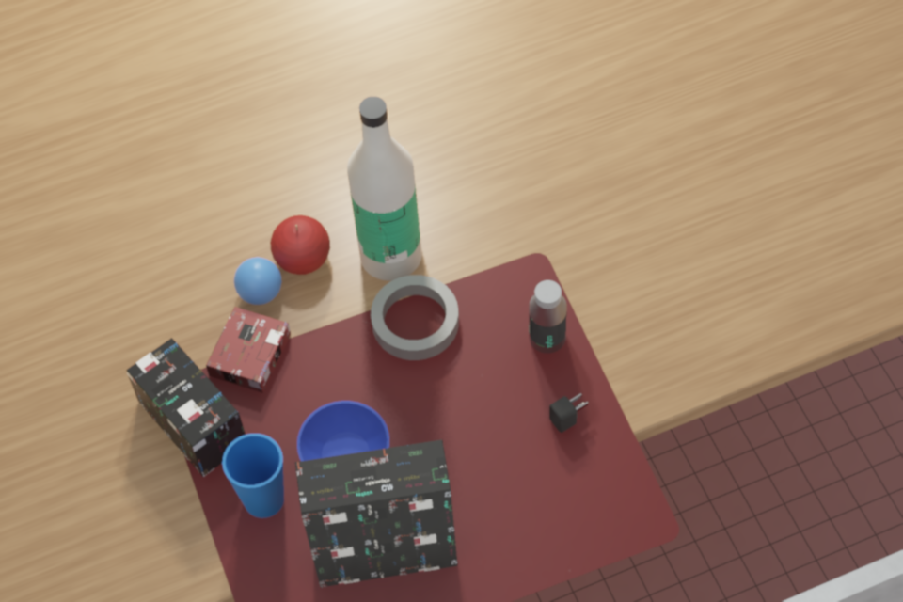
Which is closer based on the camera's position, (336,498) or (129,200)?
(336,498)

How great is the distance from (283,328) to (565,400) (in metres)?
0.346

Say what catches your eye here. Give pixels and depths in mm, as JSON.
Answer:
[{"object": "box", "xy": [378, 513], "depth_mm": 1945}, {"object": "ball", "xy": [257, 280], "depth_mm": 2233}]

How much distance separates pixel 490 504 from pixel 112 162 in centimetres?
67.5

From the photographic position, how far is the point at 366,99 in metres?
2.054

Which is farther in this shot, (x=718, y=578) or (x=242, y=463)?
(x=718, y=578)

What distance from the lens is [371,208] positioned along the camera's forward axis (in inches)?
84.81

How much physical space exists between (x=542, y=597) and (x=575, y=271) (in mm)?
699

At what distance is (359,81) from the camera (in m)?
2.443

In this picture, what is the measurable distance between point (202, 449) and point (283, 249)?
0.275 meters

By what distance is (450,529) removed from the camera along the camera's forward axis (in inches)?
78.99

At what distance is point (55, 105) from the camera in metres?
2.441

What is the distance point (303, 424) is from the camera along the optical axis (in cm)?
215.5

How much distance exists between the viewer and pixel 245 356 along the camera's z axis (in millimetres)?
2211

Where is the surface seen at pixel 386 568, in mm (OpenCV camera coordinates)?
(-72, 293, 2071)

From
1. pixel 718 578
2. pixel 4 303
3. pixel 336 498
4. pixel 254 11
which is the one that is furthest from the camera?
pixel 718 578

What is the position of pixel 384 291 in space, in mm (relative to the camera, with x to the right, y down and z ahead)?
(-80, -12, 2252)

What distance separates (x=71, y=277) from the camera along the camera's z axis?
7.572 ft
